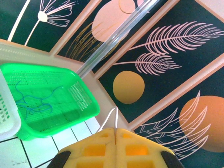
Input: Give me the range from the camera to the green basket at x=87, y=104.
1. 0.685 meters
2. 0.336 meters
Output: 1.
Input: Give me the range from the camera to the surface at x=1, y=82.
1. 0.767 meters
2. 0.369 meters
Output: 2.
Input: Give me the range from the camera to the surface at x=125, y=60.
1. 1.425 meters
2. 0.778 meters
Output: 2.
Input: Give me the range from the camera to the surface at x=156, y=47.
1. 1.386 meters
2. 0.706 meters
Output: 2.
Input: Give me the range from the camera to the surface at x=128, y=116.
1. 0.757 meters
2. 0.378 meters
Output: 1.
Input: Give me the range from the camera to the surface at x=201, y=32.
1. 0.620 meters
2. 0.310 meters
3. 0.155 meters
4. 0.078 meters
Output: 1.
